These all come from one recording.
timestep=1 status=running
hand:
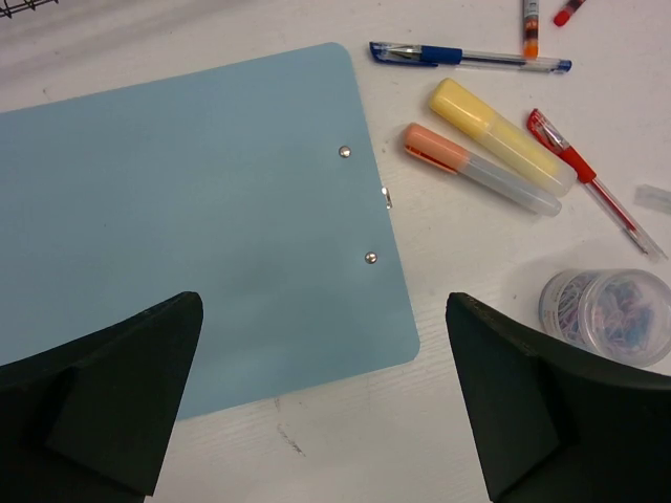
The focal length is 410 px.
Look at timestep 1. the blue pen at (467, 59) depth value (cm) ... 29.1
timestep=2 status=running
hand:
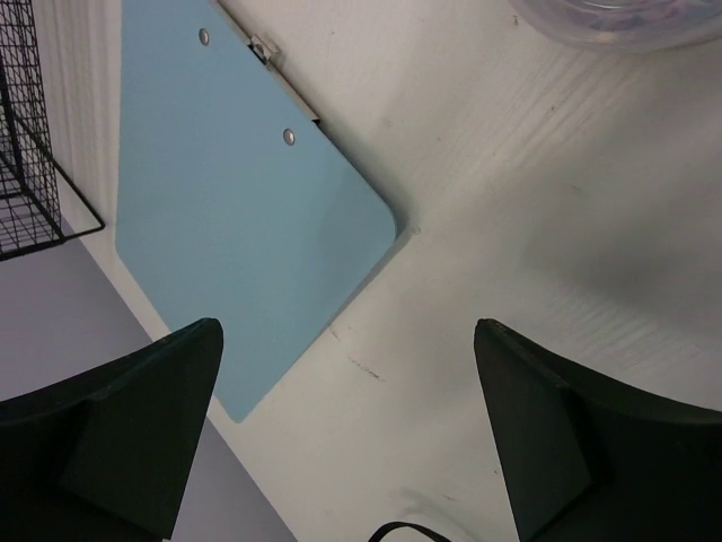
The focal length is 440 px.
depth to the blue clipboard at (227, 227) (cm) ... 29.5
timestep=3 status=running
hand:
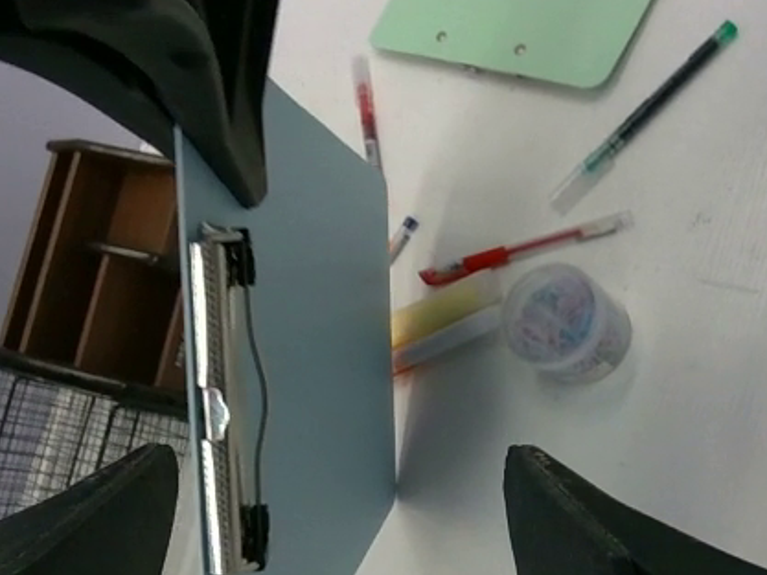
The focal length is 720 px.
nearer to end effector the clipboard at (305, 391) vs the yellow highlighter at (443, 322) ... clipboard
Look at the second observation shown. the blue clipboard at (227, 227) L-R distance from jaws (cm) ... 8.6 left
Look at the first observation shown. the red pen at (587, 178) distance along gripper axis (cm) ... 14.7
